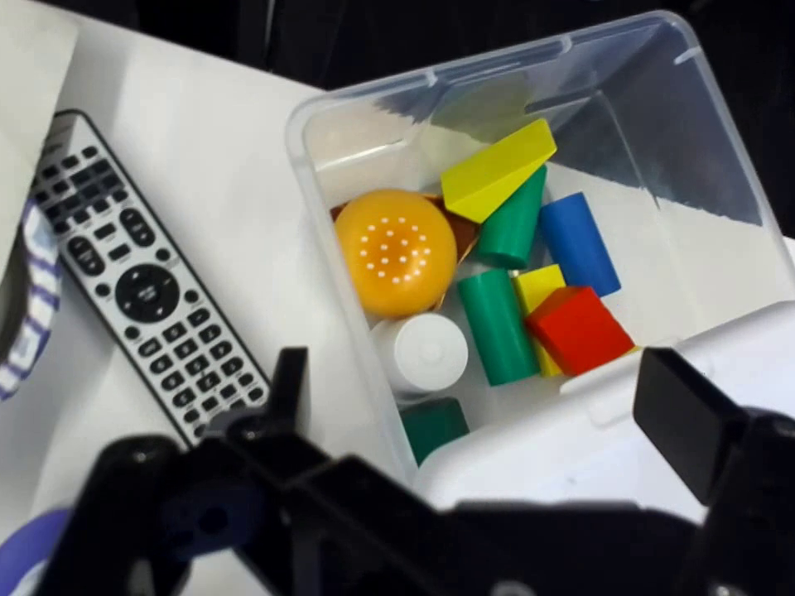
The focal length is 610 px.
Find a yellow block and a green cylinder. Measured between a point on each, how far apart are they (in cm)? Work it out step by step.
Yellow block: pixel (482, 180), depth ≈ 32.9 cm
Green cylinder: pixel (486, 290), depth ≈ 32.3 cm
Offset in the image plane ≈ 6.0 cm
Depth offset = 32.9 - 32.3 = 0.6 cm
Total distance = sqrt(offset in the image plane^2 + depth offset^2) = sqrt(6.0^2 + 0.6^2) = 6.0 cm
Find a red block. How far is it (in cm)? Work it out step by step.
Position in the image: (585, 340)
Opposite edges: (549, 354), (606, 308)
Size in pixels = sqrt((606 - 549)^2 + (354 - 308)^2) = 73 px
Actual size ≈ 3.7 cm
Depth = focal length * actual size / size in pixels = 610 * 3.7 / 73 = 30.9 cm
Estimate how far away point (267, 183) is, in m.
0.335
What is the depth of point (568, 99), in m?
0.319
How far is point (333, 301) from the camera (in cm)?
33.3
